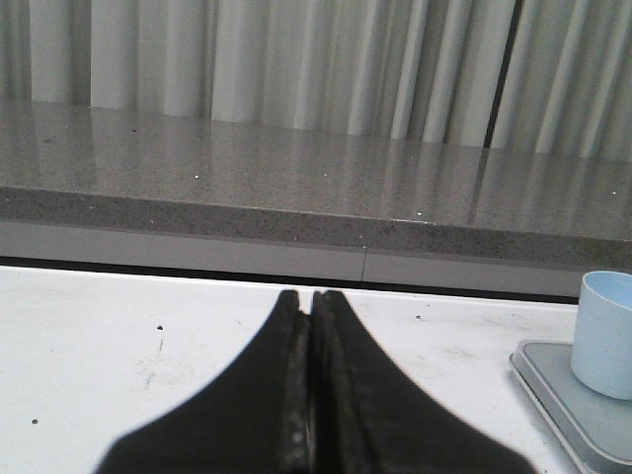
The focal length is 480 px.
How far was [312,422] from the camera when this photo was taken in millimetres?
93

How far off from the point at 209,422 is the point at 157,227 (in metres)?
0.534

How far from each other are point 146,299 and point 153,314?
32 mm

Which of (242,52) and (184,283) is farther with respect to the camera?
(242,52)

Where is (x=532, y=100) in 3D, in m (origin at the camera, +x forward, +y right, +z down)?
(1.186, 0.525, -0.279)

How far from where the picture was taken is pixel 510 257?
600 mm

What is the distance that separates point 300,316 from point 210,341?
15.11 inches

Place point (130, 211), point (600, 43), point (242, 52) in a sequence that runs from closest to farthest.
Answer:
point (130, 211) < point (242, 52) < point (600, 43)

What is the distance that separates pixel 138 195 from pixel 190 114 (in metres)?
0.624

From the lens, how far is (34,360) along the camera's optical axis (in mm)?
413

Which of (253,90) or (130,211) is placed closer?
(130,211)

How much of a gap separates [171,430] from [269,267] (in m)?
0.541

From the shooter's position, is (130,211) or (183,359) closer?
(183,359)

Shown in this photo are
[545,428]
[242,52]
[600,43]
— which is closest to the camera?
[545,428]

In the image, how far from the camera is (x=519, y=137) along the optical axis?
1218 mm

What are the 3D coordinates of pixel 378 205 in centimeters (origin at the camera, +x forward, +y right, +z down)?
(63.0, 8.1, -1.2)

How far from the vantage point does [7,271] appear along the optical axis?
556 mm

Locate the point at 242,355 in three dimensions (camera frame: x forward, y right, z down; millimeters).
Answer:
(87, -13, 25)

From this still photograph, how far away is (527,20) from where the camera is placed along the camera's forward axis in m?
1.110

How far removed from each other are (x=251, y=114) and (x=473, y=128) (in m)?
0.541

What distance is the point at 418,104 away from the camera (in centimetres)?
118.6

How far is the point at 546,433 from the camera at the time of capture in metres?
0.399

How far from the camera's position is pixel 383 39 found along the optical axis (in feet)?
3.676
